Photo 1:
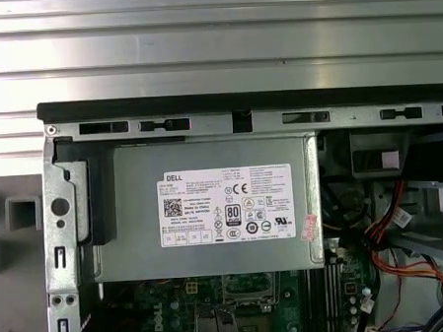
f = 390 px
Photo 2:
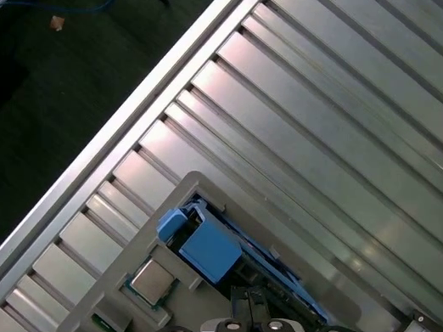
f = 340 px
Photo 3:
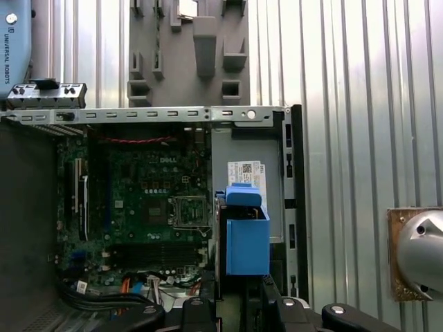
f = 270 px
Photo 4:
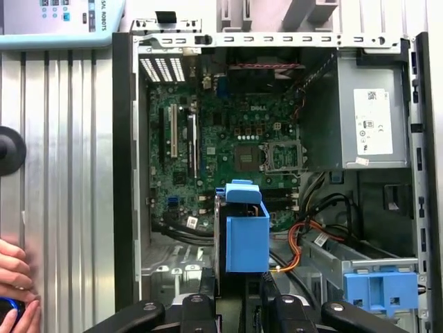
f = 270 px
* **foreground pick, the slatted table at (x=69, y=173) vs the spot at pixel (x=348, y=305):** spot at pixel (x=348, y=305)
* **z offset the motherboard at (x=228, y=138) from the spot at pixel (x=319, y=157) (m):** 0.071
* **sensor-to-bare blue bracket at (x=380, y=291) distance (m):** 0.303
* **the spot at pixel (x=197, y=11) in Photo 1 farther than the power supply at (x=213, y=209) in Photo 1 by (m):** 0.161
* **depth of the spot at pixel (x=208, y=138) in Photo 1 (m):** 0.218
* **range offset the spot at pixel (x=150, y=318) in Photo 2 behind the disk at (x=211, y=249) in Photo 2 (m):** 0.137
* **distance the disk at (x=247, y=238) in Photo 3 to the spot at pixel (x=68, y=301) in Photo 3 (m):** 0.361
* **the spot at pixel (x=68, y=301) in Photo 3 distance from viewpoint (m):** 0.368
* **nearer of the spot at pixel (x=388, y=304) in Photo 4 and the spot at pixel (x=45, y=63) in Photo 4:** spot at pixel (x=388, y=304) in Photo 4
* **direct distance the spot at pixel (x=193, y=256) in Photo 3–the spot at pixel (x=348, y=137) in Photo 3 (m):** 0.334
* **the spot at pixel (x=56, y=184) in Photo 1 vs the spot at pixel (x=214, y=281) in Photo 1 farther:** spot at pixel (x=214, y=281) in Photo 1
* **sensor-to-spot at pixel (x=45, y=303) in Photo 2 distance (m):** 0.327
